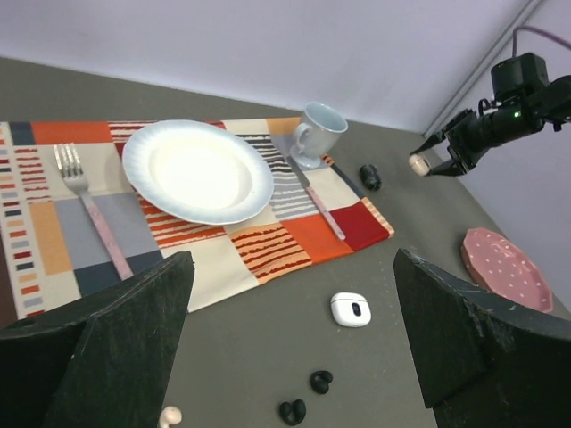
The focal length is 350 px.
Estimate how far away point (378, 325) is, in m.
0.477
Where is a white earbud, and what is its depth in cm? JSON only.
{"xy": [171, 415], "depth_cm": 30.4}
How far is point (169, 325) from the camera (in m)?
0.123
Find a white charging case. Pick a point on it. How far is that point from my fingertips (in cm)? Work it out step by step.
Where the fingertips would meet: pixel (292, 259), depth ≈ 14.9 cm
White charging case: pixel (350, 307), depth ≈ 44.8 cm
Ahead = object depth - fingertip depth = 44.8 - 14.9 = 29.9 cm
Right of the fingertips ≈ 7.6 cm
Down from the fingertips ≈ 10.0 cm
Straight-line distance = √(ahead² + right² + down²) = √(29.9² + 7.6² + 10.0²) = 32.4 cm
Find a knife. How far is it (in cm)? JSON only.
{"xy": [306, 185], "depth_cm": 61.8}
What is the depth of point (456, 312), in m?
0.092
